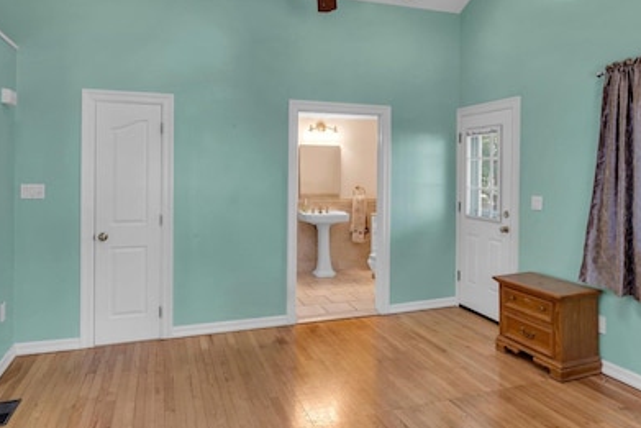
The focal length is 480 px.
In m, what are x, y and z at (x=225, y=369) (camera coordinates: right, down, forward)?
(-0.69, 1.13, 3.65)

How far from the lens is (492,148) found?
4.60 metres

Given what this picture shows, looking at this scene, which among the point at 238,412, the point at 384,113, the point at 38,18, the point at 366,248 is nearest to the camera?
the point at 238,412

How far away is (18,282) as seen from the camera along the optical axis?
3945 millimetres

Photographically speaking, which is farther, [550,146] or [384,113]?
[384,113]

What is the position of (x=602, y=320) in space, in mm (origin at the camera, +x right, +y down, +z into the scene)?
(2062, 772, 3474)

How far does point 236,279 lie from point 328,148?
3020 mm

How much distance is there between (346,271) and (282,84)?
3.18 meters

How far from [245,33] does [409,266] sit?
2.78 metres

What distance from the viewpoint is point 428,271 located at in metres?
5.07

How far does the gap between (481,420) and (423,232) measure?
7.89ft

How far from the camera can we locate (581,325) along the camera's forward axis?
3.41 meters

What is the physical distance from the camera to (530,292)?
3.58 meters

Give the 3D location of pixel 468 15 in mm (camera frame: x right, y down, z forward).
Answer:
(1539, -2065, 4837)

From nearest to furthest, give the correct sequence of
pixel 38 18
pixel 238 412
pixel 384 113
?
1. pixel 238 412
2. pixel 38 18
3. pixel 384 113

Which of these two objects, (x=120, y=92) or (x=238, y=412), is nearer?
(x=238, y=412)

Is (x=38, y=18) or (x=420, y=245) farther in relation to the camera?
(x=420, y=245)

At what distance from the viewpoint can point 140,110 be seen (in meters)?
4.09

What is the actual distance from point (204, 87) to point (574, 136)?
3098 millimetres

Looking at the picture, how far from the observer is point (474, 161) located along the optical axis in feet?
16.0

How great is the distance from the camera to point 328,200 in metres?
6.86

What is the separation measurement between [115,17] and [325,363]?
10.7 feet

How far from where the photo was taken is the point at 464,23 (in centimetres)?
490
